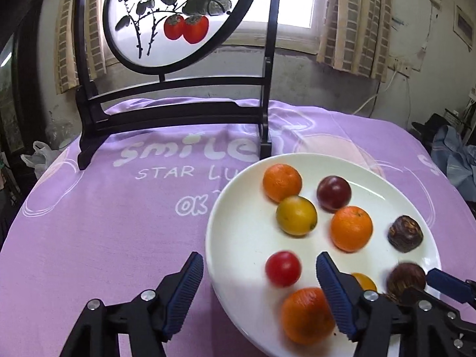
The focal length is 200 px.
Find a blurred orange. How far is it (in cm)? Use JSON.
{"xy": [306, 315], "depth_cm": 11.4}
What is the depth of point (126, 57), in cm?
22.3
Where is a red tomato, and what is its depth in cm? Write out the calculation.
Pixel: (282, 268)
Edges: (267, 277), (299, 261)
Size in pixels = sqrt((299 - 267)^2 + (277 - 261)^2) = 36 px
Real size ≈ 2.8 cm
Depth = focal length * real size / size in pixels = 200 * 2.8 / 36 = 15.6 cm
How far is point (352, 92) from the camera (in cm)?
82.6
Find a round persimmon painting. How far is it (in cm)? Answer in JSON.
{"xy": [169, 44], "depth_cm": 20.4}
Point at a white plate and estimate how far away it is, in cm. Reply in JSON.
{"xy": [242, 232], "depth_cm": 19.2}
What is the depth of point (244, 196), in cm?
21.0
